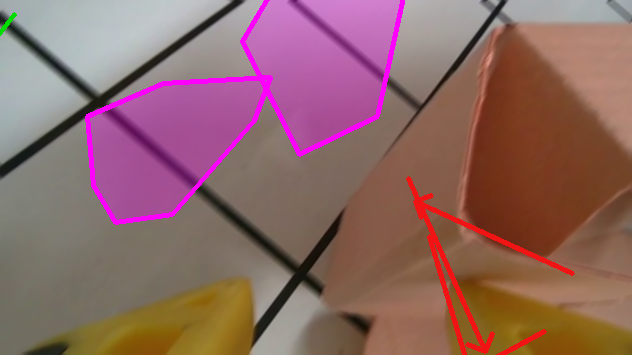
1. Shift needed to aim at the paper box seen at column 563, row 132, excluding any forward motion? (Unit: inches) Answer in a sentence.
Before approaching the paper box seen at column 563, row 132, the arm must first move 1.4 inches right and 1.7 inches up.
